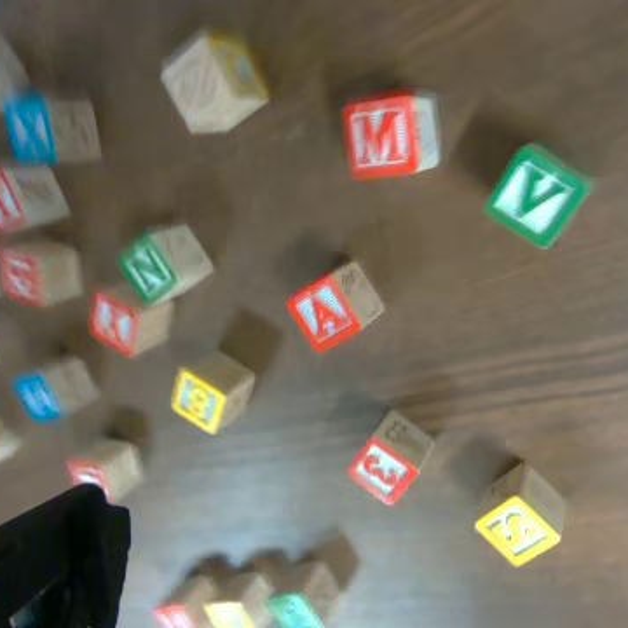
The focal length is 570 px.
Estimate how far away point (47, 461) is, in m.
0.44
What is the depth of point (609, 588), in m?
0.30
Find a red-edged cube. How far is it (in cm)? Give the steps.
Location: (391, 131)
Edges: (348, 141), (438, 130)
Size in the image = √((438 - 348)² + (141 - 130)²) = 91 px
Real size ≈ 4.0 cm
Distance = focal length × real size / size in the image = 570 × 4.0 / 91 = 25.1 cm
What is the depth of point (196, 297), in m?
0.33
